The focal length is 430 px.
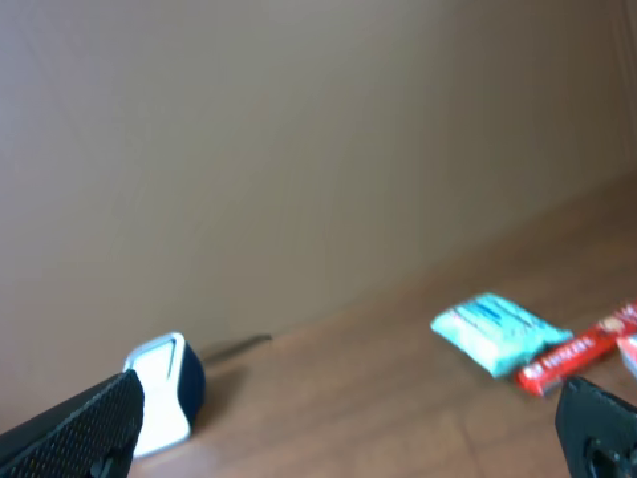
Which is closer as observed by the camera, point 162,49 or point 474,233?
point 162,49

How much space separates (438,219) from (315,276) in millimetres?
199

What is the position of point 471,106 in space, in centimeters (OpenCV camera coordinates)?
(21.1, -18.1, 57.4)

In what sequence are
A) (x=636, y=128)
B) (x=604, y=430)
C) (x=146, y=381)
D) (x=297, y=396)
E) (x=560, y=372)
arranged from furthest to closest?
1. (x=636, y=128)
2. (x=146, y=381)
3. (x=297, y=396)
4. (x=560, y=372)
5. (x=604, y=430)

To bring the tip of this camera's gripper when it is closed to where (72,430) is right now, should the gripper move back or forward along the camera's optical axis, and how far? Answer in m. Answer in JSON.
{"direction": "back", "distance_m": 0.020}

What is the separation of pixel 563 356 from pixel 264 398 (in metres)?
0.333

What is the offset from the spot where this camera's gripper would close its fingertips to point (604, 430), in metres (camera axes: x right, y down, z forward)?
(0.045, 0.000, -0.021)

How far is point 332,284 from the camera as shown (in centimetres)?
64.0

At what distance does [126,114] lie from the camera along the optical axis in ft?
1.838

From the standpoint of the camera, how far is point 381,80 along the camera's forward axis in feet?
1.837

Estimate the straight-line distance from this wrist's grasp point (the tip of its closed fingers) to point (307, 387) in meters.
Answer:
0.425

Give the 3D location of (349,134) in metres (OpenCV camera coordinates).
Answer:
(0.043, -0.140, 0.578)

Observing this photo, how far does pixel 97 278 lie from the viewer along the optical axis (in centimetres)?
62.1

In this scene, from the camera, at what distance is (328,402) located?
45.5cm

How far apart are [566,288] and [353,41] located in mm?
390

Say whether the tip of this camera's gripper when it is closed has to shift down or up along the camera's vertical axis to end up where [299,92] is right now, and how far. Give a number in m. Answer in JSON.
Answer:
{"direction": "up", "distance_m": 0.225}

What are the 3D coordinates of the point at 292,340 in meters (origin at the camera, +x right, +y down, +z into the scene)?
(-0.035, 0.145, 0.621)

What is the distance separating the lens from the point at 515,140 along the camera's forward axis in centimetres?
59.0

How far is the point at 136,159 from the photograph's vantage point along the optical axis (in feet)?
1.892

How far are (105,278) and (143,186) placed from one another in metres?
0.145

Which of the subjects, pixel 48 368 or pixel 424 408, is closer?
pixel 424 408

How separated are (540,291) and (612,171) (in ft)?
0.972

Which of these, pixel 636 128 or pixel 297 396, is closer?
pixel 297 396

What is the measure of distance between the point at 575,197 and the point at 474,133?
0.628ft

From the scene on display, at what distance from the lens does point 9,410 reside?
67.4cm

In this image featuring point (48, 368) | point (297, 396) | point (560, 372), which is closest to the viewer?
point (560, 372)

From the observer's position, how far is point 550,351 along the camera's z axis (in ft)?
1.181
